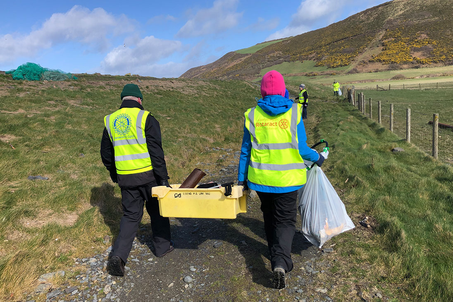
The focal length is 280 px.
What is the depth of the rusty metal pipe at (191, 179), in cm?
389.8
